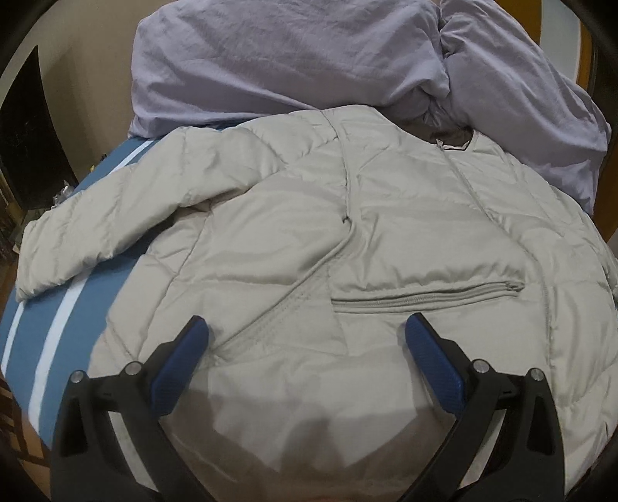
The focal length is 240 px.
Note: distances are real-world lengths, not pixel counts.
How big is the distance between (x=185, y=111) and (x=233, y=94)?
98 millimetres

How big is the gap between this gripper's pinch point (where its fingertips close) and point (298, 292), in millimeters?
18

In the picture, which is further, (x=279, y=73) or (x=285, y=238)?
(x=279, y=73)

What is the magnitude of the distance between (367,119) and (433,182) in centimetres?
15.0

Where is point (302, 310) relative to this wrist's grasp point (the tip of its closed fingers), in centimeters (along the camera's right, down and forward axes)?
(-0.2, -0.7, -1.9)

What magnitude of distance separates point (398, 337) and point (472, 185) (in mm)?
233

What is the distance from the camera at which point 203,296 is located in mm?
120

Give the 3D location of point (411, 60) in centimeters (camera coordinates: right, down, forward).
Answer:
(17.2, -31.7, 26.8)

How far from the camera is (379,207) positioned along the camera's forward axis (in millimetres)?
170

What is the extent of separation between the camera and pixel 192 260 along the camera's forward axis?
5.67 inches

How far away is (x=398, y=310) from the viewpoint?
0.107m

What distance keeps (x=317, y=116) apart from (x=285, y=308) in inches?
11.57

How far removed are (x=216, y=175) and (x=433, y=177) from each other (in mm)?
212

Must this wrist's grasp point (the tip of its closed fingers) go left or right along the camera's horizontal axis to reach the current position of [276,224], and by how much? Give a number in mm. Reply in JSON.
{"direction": "left", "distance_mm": 20}

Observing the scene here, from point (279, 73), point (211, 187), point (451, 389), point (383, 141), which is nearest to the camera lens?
point (451, 389)

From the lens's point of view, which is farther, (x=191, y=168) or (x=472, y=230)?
(x=191, y=168)

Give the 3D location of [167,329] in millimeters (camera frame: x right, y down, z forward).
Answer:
(-76, 42, 108)

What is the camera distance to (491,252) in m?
0.118

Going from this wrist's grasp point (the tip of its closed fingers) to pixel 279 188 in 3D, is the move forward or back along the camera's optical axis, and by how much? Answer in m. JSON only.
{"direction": "forward", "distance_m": 0.050}

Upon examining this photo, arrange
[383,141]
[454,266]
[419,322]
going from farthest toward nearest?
[383,141] > [454,266] > [419,322]

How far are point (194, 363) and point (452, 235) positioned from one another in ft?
0.528

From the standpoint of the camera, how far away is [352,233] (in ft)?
0.480

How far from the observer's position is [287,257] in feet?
0.442

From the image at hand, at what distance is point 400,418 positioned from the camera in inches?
2.91

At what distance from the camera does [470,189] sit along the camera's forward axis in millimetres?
222

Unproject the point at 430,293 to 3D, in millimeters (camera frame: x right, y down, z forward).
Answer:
(62, 21, 107)

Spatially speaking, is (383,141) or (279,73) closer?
(383,141)
